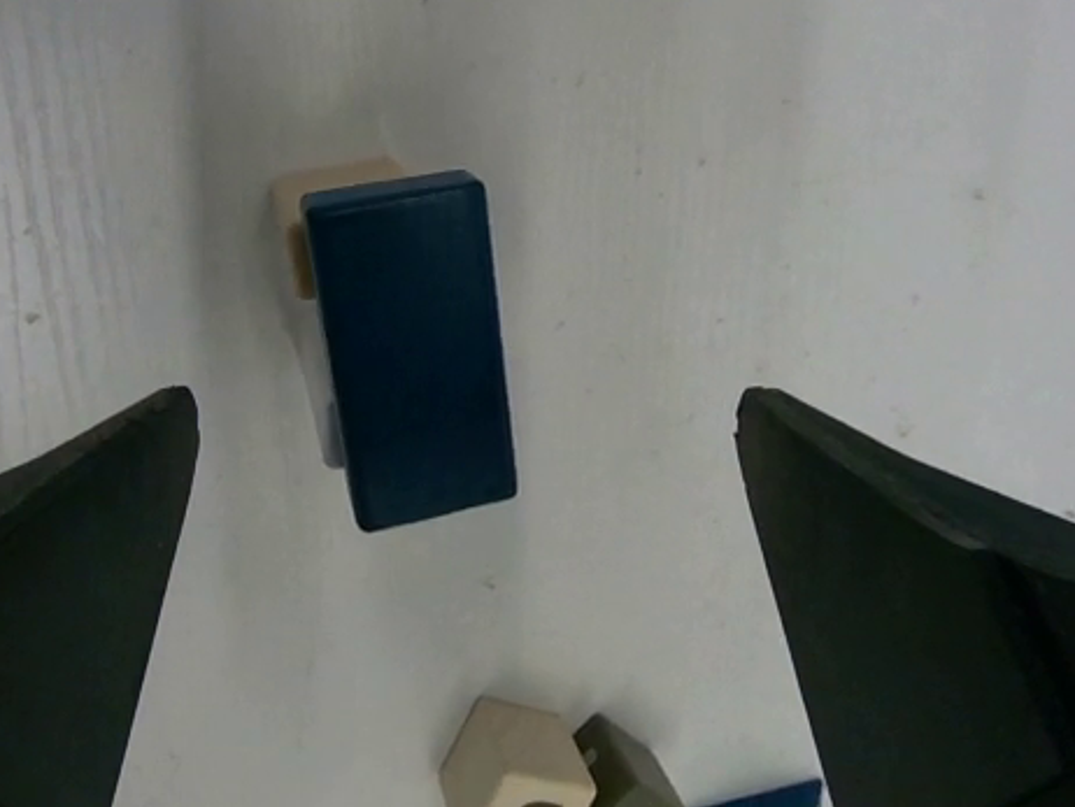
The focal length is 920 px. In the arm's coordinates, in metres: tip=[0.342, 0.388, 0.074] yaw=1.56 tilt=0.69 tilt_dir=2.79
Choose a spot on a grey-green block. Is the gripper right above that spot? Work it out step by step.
Grey-green block: pixel (634, 787)
Going straight down, the gripper lands at: (464, 373)
Error right in the image ~ 0.061 m
Error up in the image ~ -0.142 m
Image right, in the arm's axes = (cos(yaw), sin(yaw)) = (cos(1.56), sin(1.56)) = (0.011, 1.000)
Image up, in the arm's axes = (-sin(yaw), cos(yaw)) = (-1.000, 0.011)
Move = error right * image right + error up * image up = 0.061 * (0.011, 1.000) + (-0.142) * (-1.000, 0.011) = (0.143, 0.059) m
Target = tip + move = (0.342, 0.388) + (0.143, 0.059) = (0.485, 0.447) m
Distance to move = sqrt(0.143**2 + 0.059**2) = 0.155 m
Lined up (within 0.02 m)? 0.155 >= 0.02, so no
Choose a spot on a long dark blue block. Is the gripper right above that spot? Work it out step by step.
Long dark blue block: pixel (401, 250)
Going straight down, the gripper lands at: (464, 373)
Error right in the image ~ -0.010 m
Error up in the image ~ 0.021 m
Image right, in the arm's axes = (cos(yaw), sin(yaw)) = (cos(1.56), sin(1.56)) = (0.011, 1.000)
Image up, in the arm's axes = (-sin(yaw), cos(yaw)) = (-1.000, 0.011)
Move = error right * image right + error up * image up = -0.010 * (0.011, 1.000) + 0.021 * (-1.000, 0.011) = (-0.021, -0.010) m
Target = tip + move = (0.342, 0.388) + (-0.021, -0.010) = (0.321, 0.378) m
Distance to move = sqrt((-0.021)**2 + (-0.010)**2) = 0.023 m
Lined up (within 0.02 m)? 0.023 >= 0.02, so no
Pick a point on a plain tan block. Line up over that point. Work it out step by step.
Plain tan block: pixel (515, 768)
Going straight down, the gripper lands at: (464, 373)
Error right in the image ~ 0.026 m
Error up in the image ~ -0.129 m
Image right, in the arm's axes = (cos(yaw), sin(yaw)) = (cos(1.56), sin(1.56)) = (0.011, 1.000)
Image up, in the arm's axes = (-sin(yaw), cos(yaw)) = (-1.000, 0.011)
Move = error right * image right + error up * image up = 0.026 * (0.011, 1.000) + (-0.129) * (-1.000, 0.011) = (0.129, 0.025) m
Target = tip + move = (0.342, 0.388) + (0.129, 0.025) = (0.471, 0.413) m
Distance to move = sqrt(0.129**2 + 0.025**2) = 0.131 m
Lined up to begin with (within 0.02 m)? 0.131 >= 0.02, so no
